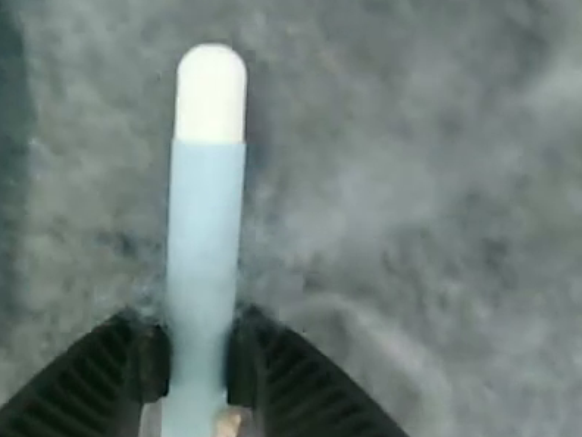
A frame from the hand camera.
Say the depth of the spot at <108, 172>.
The spot at <108, 172> sits about 0.114 meters away.
Say the depth of the slim pale-blue pen at <205, 202>.
The slim pale-blue pen at <205, 202> sits about 0.115 meters away.
Say the depth of the spot at <108, 423>.
The spot at <108, 423> sits about 0.096 meters away.
Say the depth of the spot at <178, 272>.
The spot at <178, 272> sits about 0.118 meters away.
Say the depth of the spot at <213, 71>.
The spot at <213, 71> sits about 0.109 meters away.
